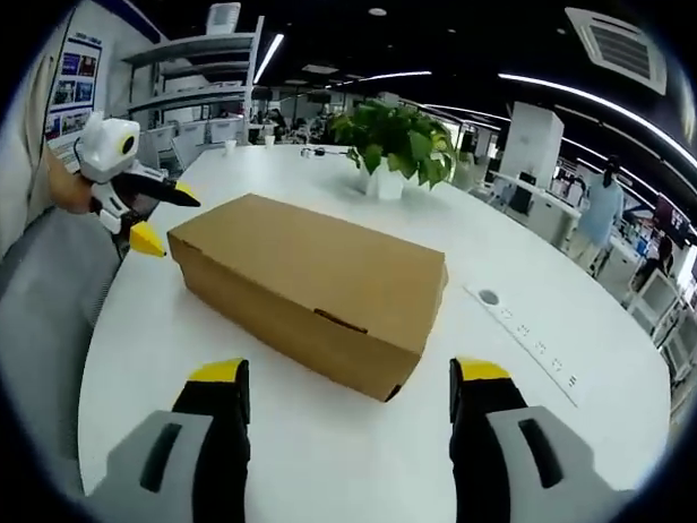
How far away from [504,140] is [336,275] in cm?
625.4

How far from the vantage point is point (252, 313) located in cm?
20.6

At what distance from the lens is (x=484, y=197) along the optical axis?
3454 millimetres

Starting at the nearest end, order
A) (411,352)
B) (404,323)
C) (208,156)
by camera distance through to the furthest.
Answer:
(411,352) → (404,323) → (208,156)

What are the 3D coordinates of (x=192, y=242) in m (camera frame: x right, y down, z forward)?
(-0.164, -0.019, 0.213)

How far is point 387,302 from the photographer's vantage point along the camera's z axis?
0.586 feet

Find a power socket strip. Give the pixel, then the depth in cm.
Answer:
(526, 332), 28.3 cm

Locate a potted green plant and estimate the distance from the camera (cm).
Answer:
(395, 146), 54.8 cm

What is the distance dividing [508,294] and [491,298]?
0.165ft

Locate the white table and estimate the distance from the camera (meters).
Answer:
(528, 386), 0.202 meters

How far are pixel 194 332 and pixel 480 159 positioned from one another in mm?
6117

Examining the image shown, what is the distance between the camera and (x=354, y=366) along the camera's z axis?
0.177 meters

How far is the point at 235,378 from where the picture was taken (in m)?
0.083

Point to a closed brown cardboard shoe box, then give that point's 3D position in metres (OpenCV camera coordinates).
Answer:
[308, 284], at (-0.031, 0.018, 0.185)

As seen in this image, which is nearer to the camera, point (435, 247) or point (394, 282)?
point (394, 282)

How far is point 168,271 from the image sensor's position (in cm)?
29.7

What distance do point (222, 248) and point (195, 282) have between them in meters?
0.081

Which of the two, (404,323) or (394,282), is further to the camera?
(394,282)

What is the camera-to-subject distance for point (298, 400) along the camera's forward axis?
7.37 inches

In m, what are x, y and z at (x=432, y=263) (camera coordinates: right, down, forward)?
(0.087, 0.002, 0.237)

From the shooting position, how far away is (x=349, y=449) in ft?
0.499
